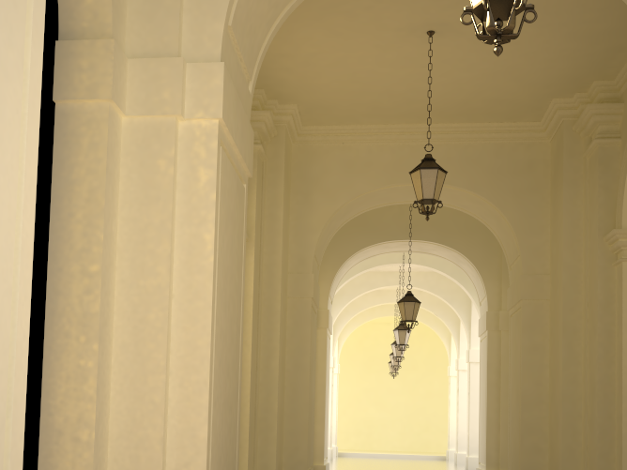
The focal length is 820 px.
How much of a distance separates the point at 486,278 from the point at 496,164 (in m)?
4.67

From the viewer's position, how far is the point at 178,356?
5878 mm

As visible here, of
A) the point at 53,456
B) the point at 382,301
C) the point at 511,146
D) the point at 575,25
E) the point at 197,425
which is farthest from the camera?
the point at 382,301

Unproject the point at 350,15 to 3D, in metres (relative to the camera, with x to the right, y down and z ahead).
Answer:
(0.46, -2.77, 11.18)

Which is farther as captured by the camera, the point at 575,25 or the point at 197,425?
the point at 575,25

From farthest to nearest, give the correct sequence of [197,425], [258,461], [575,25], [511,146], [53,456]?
1. [511,146]
2. [258,461]
3. [575,25]
4. [197,425]
5. [53,456]

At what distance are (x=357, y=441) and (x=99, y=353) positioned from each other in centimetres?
3558

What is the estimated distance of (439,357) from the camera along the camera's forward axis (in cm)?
4033

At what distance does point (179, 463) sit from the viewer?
570 centimetres

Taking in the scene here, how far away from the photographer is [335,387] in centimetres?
3500

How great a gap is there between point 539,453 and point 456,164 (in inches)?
203

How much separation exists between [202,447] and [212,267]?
1312 mm

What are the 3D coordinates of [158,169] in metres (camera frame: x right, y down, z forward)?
(-1.14, -0.47, 6.11)

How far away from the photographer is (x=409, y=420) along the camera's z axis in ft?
130

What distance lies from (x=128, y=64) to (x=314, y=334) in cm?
969

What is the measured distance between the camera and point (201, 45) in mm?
6405

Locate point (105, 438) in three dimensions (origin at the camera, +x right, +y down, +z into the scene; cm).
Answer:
(-147, 143, 562)

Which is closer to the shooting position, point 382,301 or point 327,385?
point 327,385

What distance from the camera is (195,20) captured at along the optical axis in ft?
21.2

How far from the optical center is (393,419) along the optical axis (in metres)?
39.8

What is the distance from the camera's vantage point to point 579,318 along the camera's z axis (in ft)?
42.9

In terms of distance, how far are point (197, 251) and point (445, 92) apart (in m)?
8.34

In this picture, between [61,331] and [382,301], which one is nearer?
[61,331]
